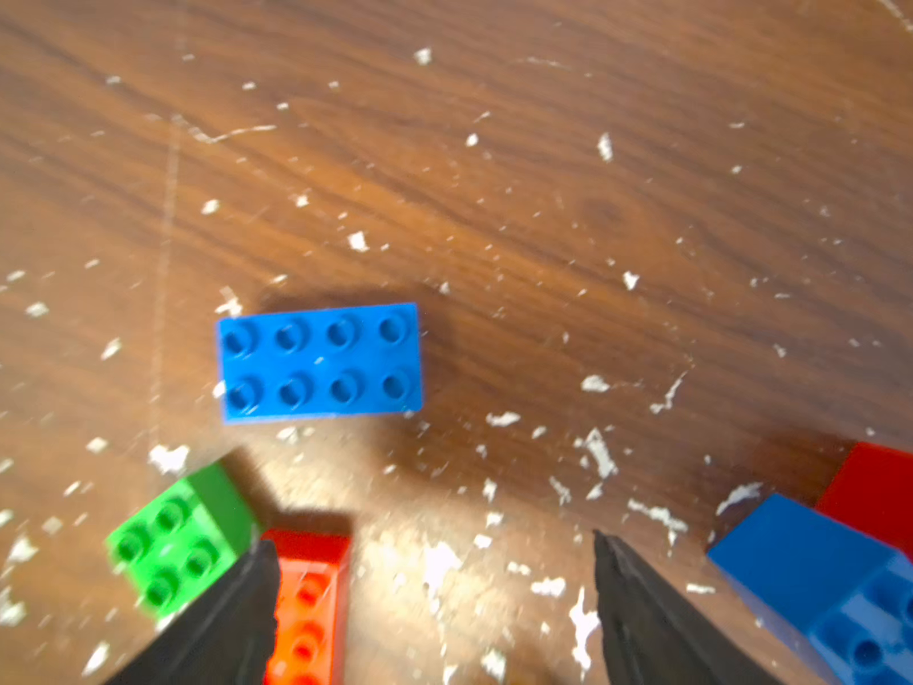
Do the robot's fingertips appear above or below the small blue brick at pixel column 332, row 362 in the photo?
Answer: The robot's fingertips appear below the small blue brick at pixel column 332, row 362 in the photo.
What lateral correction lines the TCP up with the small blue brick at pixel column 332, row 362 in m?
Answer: It comes to 0.03 meters left.
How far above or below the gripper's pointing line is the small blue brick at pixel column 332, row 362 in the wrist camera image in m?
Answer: You need 0.03 meters up.
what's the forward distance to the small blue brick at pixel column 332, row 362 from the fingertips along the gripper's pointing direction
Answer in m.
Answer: About 0.04 meters along the axis.
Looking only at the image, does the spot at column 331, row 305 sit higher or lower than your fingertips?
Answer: The spot at column 331, row 305 is higher in the image.
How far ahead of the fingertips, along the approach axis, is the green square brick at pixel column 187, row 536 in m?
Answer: Around 0.02 meters forward.
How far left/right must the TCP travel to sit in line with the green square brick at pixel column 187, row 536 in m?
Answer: Best guess: 0.08 meters left.
